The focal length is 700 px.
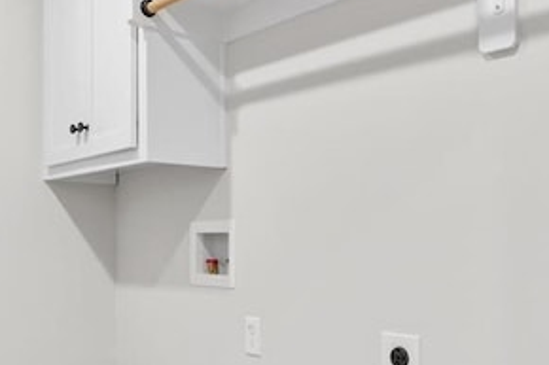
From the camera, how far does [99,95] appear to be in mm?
2383

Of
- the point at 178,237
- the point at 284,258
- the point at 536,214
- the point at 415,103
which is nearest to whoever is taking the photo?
the point at 536,214

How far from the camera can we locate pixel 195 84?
2.31 meters

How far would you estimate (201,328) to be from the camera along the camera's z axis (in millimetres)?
2409

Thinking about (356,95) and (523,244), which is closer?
(523,244)

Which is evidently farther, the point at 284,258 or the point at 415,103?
the point at 284,258

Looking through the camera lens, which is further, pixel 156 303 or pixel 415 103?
pixel 156 303

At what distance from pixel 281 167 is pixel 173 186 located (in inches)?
23.3

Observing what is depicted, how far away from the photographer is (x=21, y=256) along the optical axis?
268 centimetres

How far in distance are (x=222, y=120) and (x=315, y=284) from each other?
2.24 feet

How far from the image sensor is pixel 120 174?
2891 millimetres

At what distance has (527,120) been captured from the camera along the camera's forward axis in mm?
1554

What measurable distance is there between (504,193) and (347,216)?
47cm

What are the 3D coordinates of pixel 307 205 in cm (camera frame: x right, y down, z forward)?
(10, 7, 205)

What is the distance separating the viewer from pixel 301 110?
6.87 feet

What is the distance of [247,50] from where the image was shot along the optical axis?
232 cm

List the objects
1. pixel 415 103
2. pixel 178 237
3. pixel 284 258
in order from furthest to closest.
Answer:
pixel 178 237 → pixel 284 258 → pixel 415 103

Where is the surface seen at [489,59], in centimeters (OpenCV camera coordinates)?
(49, -27, 164)

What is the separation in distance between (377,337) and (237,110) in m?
0.91

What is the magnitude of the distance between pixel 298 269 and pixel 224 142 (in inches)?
21.1

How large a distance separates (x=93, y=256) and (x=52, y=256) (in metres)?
0.17

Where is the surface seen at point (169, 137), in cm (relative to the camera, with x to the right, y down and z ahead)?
(-33, -14, 221)

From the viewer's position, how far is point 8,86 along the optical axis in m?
2.72
